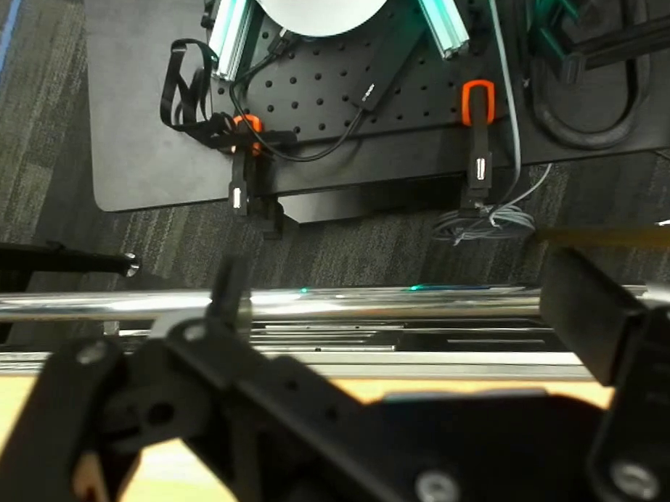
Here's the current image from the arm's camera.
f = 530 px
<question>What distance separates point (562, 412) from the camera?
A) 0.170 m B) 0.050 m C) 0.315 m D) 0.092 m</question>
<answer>D</answer>
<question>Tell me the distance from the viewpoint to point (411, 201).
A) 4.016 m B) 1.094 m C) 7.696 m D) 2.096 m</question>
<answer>B</answer>
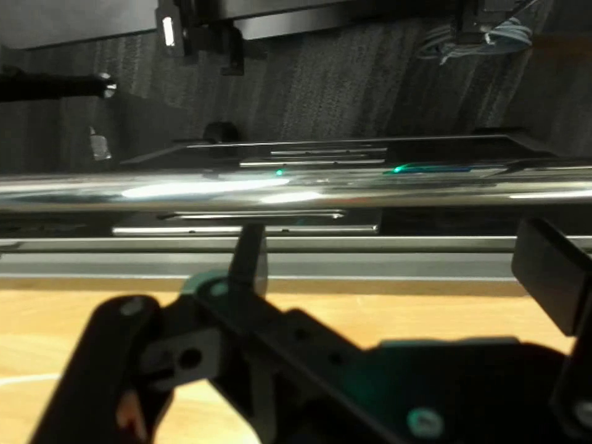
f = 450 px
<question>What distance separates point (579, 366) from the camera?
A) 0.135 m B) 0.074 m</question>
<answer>B</answer>
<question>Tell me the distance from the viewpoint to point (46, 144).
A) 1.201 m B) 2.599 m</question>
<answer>A</answer>
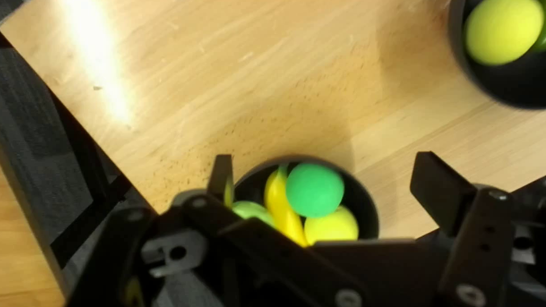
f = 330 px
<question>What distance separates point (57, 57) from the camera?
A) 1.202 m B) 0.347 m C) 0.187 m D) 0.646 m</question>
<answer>B</answer>
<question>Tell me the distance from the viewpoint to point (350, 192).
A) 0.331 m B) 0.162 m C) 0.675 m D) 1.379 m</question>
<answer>A</answer>
